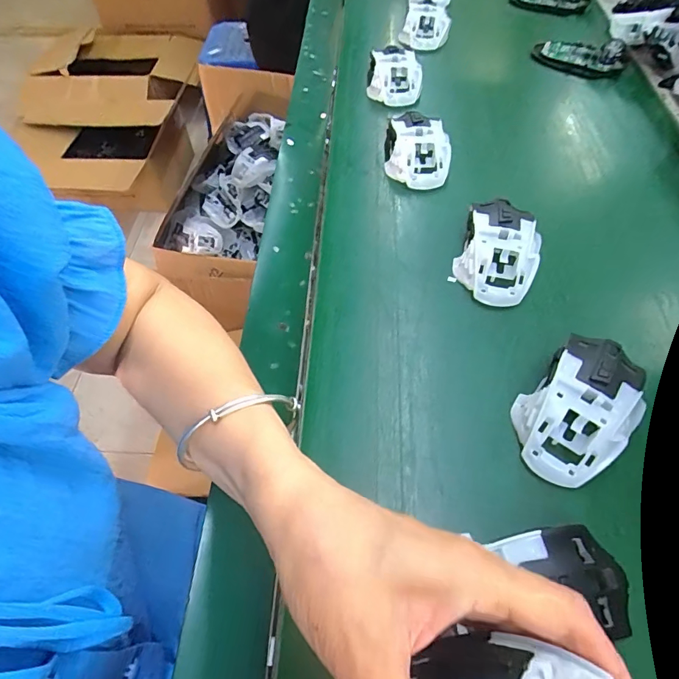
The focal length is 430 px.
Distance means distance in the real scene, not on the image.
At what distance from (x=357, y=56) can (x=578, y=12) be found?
1.264ft

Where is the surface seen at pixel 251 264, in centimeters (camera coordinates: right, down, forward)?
(-17.2, -14.6, 84.3)

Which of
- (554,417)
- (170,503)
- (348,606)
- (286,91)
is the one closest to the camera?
(348,606)

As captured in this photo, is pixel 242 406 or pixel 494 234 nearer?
pixel 242 406

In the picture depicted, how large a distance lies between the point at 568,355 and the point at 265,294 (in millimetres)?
241

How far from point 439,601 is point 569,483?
0.168m

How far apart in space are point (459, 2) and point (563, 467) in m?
0.879

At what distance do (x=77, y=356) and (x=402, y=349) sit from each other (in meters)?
0.221

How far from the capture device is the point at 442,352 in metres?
0.340

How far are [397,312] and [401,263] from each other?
5.8cm

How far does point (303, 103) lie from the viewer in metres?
0.545

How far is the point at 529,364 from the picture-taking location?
12.79 inches

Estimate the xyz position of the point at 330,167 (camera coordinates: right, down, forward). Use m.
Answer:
(-0.010, -0.190, 0.478)

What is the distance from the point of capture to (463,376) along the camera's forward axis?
32.7 centimetres

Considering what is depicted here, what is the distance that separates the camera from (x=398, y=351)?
341 mm

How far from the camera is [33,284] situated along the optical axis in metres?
0.182

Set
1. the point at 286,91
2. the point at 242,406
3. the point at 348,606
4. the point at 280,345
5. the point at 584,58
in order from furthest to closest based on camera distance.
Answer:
the point at 286,91 → the point at 584,58 → the point at 280,345 → the point at 242,406 → the point at 348,606

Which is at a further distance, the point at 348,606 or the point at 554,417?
the point at 554,417

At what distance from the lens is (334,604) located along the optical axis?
0.472 ft

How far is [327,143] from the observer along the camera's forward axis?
19.63 inches

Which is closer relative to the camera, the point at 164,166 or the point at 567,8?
the point at 567,8

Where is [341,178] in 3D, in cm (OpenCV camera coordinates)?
(0.2, -17.4, 46.6)

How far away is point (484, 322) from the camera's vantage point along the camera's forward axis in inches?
13.88
